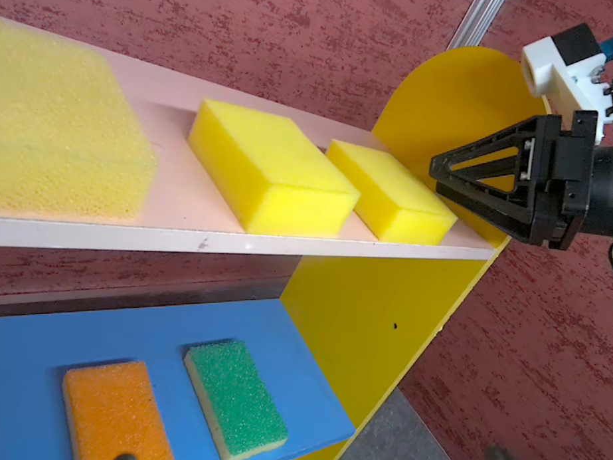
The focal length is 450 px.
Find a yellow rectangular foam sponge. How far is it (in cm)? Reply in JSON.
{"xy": [289, 194], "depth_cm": 23.1}
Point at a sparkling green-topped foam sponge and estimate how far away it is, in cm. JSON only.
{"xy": [250, 429], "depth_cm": 43.7}
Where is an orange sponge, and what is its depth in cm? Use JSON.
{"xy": [112, 410], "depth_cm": 38.6}
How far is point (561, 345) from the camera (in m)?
0.709
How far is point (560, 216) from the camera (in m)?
0.282
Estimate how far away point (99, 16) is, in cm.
48.5
